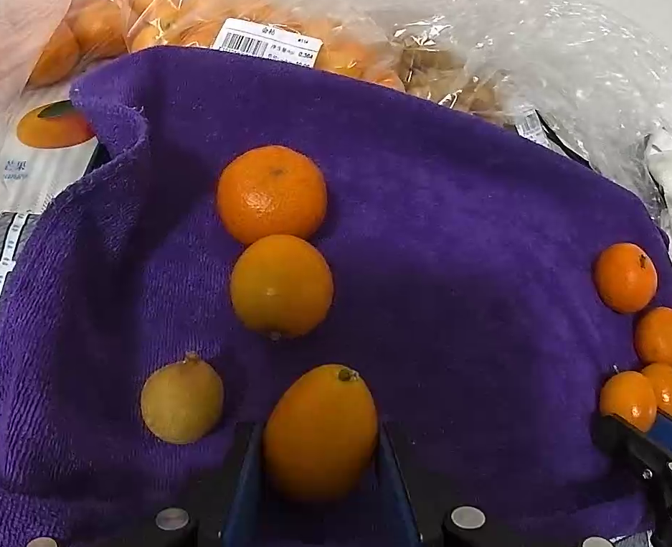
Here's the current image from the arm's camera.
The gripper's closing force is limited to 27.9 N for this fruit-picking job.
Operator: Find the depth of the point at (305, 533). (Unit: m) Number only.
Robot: 0.117
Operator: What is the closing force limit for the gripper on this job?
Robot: The gripper's closing force is limited to 27.9 N.
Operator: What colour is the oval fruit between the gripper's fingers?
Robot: Yellowish orange
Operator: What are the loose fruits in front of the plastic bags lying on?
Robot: A purple towel
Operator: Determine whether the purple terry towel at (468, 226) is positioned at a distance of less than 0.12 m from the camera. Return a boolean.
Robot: false
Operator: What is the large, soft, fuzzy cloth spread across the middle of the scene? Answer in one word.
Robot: Towel
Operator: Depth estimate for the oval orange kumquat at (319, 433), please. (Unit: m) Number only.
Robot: 0.101
